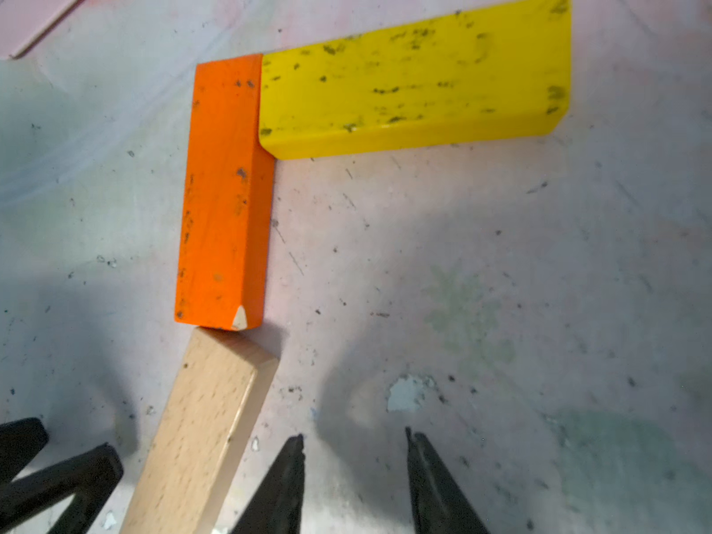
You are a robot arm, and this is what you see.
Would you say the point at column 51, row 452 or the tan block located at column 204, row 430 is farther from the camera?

The point at column 51, row 452

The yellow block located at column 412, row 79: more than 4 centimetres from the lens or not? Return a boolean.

True

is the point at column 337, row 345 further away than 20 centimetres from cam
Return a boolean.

False

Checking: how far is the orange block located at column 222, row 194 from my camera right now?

10.4 centimetres

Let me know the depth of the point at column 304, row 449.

10.6 centimetres

